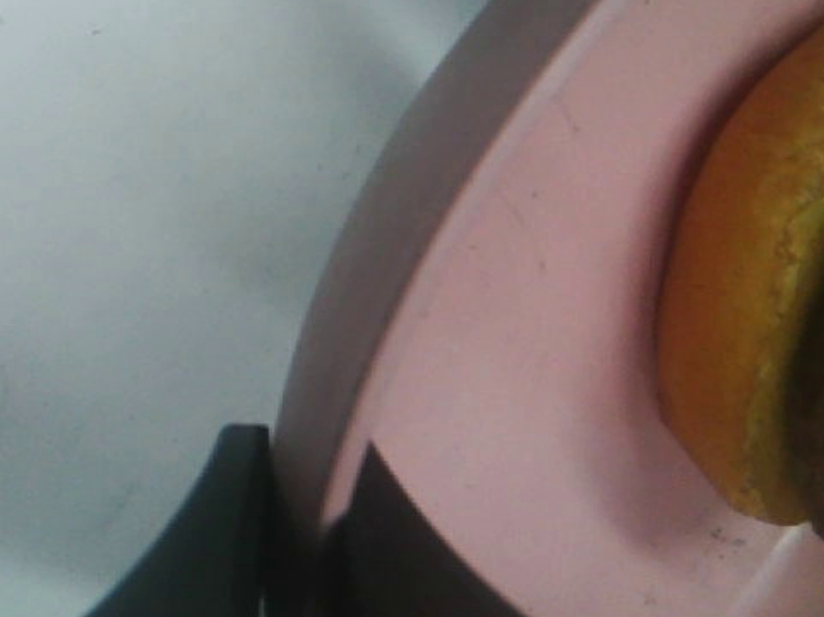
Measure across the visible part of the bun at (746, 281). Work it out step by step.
Actual size: about 6.5 cm
Edge pixels: (746, 96), (746, 515)
Apparent size = 515 - 96 = 419 px
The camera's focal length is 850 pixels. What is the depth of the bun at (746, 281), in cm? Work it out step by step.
Distance from the camera = focal length * actual size / apparent size = 850 * 6.5 / 419 = 13.2 cm
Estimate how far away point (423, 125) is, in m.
0.086
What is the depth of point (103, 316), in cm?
26.3
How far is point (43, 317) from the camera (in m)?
0.252
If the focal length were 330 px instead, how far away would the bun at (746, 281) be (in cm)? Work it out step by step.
Distance from the camera = focal length * actual size / apparent size = 330 * 6.5 / 419 = 5.1 cm
